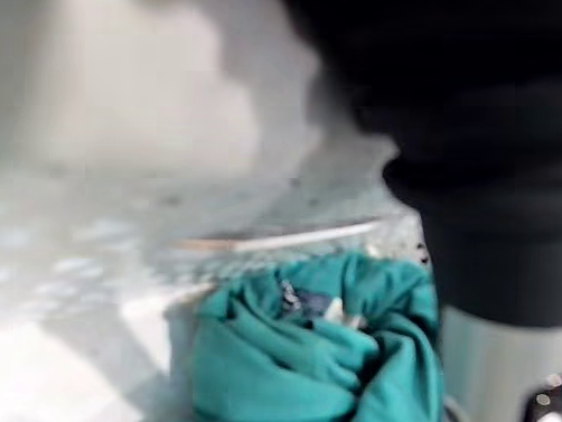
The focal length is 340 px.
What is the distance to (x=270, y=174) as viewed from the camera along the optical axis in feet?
0.236

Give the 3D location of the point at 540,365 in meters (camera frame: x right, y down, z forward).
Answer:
(0.054, 0.032, 0.064)

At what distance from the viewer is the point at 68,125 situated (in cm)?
4.6

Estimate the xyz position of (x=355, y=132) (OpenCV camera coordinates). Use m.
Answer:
(0.015, -0.016, 0.070)

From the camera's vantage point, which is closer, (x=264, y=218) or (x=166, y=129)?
(x=166, y=129)

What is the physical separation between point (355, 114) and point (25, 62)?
0.048 meters

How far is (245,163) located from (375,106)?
2.6cm

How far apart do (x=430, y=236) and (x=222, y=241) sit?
0.054 meters

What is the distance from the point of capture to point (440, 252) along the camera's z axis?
2.42 inches

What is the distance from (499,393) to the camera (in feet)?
0.228

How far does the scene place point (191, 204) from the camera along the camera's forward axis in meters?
0.071

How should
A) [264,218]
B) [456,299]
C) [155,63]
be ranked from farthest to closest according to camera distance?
[264,218] > [456,299] > [155,63]

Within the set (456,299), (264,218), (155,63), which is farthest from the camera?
(264,218)

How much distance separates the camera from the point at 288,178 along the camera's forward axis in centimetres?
7.6

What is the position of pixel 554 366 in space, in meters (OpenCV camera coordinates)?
(0.057, 0.032, 0.064)

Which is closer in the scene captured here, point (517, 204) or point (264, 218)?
point (517, 204)

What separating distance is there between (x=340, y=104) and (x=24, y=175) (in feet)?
0.165

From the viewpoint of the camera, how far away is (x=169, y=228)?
78mm

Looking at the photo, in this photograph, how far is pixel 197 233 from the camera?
0.084 metres

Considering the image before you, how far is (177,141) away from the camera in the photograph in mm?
55

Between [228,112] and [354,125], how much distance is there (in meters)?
0.026

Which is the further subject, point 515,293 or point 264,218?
point 264,218

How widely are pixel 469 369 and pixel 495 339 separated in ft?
0.043
